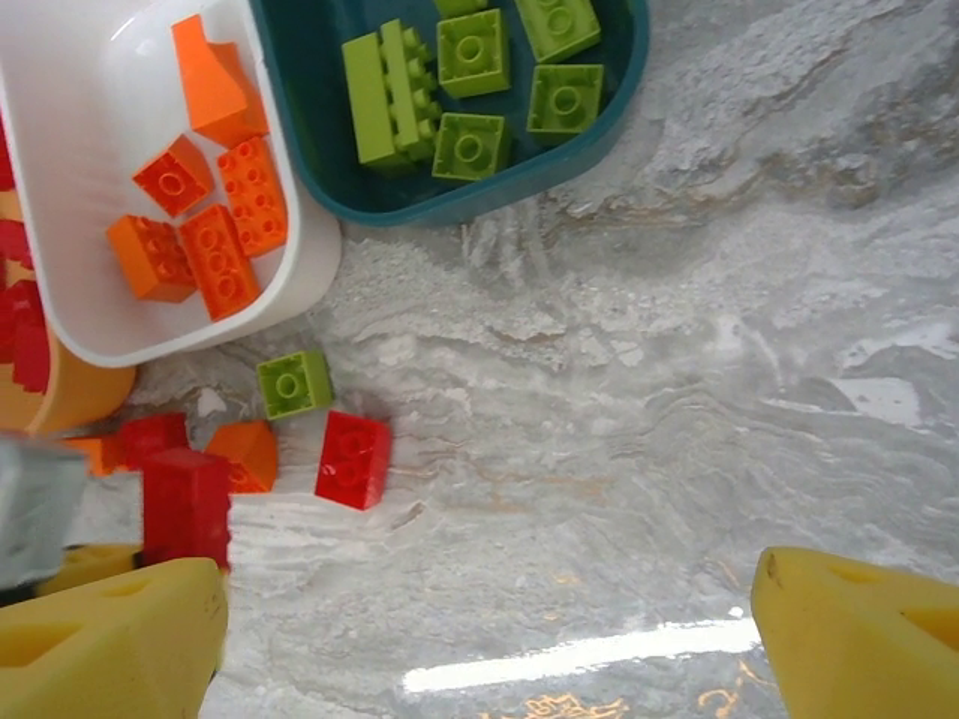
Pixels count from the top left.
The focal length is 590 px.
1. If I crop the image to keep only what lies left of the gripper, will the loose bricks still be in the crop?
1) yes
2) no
1
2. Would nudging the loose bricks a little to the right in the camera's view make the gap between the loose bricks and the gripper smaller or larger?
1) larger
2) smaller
2
